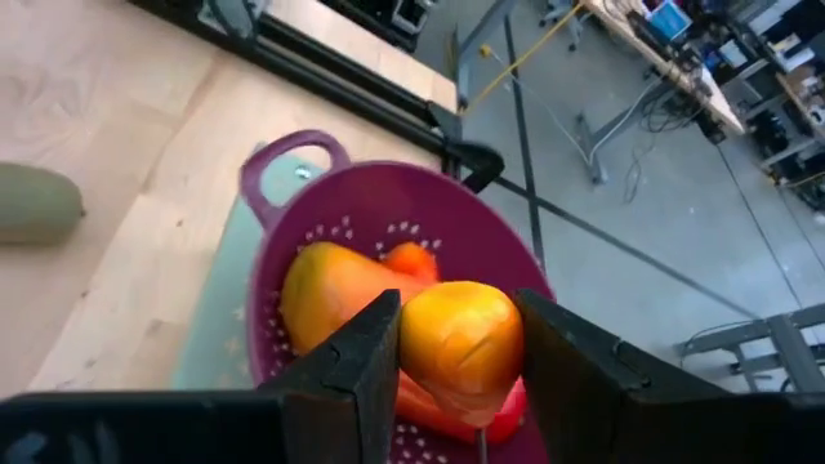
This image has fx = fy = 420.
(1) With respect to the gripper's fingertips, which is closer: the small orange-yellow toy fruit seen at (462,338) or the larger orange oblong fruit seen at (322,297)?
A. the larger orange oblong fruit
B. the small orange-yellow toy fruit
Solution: B. the small orange-yellow toy fruit
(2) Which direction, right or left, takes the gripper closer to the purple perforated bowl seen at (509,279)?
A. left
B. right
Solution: B. right
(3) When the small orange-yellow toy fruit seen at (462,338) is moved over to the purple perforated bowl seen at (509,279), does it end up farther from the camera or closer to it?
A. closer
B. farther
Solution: B. farther
